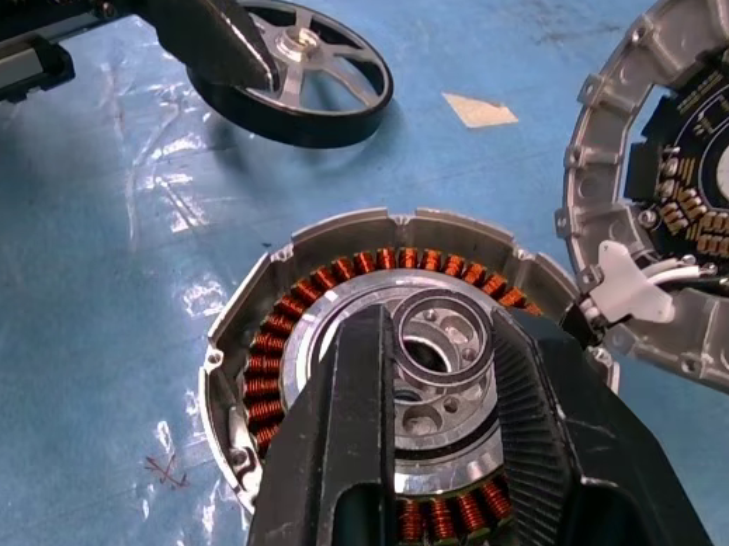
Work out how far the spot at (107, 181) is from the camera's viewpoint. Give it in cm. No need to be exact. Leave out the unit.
21
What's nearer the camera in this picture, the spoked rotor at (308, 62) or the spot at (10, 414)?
spot at (10, 414)
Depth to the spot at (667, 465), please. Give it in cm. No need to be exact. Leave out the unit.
6
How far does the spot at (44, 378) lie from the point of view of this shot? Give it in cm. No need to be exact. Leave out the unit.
16
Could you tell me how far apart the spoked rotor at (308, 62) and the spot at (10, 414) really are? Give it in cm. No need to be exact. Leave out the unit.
16
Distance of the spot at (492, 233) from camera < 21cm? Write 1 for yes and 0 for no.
1
